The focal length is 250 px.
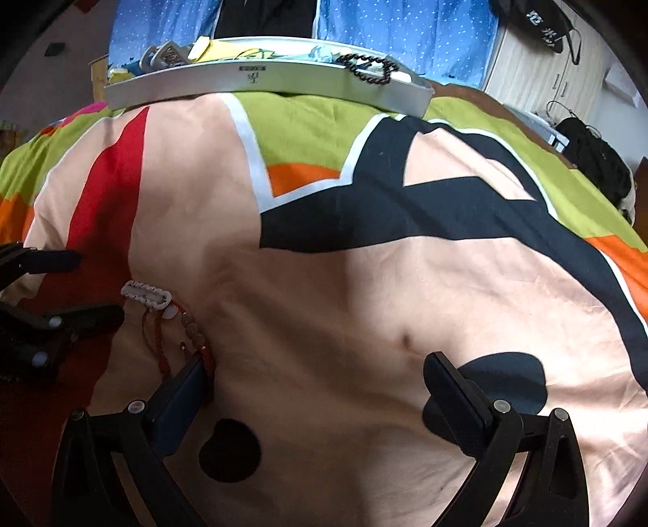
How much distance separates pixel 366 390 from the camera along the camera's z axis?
4.49 inches

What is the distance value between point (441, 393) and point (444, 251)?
91 millimetres

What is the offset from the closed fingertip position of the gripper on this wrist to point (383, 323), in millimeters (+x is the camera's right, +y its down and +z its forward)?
(34, -14, 5)

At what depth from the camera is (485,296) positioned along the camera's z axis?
13.3 cm

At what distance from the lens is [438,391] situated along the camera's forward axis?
0.298 feet

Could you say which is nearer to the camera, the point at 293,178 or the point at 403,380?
the point at 403,380

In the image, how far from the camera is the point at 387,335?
0.13m

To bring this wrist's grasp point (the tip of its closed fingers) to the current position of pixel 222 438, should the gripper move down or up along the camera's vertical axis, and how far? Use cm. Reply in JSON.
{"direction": "down", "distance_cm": 3.3}

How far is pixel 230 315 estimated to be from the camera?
122 mm

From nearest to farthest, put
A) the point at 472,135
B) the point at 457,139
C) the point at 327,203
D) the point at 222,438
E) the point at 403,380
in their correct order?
the point at 222,438, the point at 403,380, the point at 327,203, the point at 457,139, the point at 472,135

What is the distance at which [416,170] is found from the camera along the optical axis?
0.16 m

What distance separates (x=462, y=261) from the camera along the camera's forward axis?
0.14 m

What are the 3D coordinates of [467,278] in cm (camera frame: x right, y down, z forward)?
(9.3, -0.2, 13.8)

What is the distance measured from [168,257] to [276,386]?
0.364ft

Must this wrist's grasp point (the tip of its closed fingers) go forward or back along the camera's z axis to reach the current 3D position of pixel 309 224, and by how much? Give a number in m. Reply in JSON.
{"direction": "forward", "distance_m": 0.024}

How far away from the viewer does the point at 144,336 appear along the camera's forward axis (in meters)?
0.12

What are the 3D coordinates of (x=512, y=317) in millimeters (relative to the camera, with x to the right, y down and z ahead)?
(126, 23, 127)

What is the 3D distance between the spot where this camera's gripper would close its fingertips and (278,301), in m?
0.04

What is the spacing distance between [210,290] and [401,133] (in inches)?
6.83

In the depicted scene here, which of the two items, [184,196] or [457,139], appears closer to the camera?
[184,196]

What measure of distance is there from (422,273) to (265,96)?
0.20 m

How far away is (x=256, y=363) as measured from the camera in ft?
0.36

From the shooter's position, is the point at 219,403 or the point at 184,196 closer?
the point at 219,403

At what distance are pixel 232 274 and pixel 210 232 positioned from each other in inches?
1.68

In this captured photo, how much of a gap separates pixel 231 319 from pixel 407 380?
0.320 ft

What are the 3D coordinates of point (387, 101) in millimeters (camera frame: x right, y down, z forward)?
(61, -165, 176)

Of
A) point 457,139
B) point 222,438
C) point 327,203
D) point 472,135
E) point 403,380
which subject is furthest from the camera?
point 472,135
